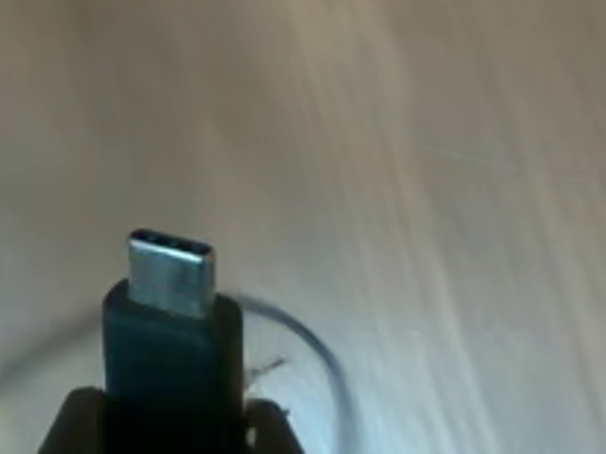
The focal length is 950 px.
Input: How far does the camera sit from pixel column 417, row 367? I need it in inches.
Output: Estimated at 14 inches.
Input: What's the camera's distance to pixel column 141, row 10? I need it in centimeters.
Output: 33 centimeters, roughly.
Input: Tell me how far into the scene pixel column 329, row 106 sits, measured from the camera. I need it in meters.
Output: Its depth is about 0.34 meters.
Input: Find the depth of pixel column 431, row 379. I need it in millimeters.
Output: It's 348 millimeters away.
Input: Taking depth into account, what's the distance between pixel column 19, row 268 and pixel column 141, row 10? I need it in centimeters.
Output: I'd say 10 centimeters.
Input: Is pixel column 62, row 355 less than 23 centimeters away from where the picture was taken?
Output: Nope
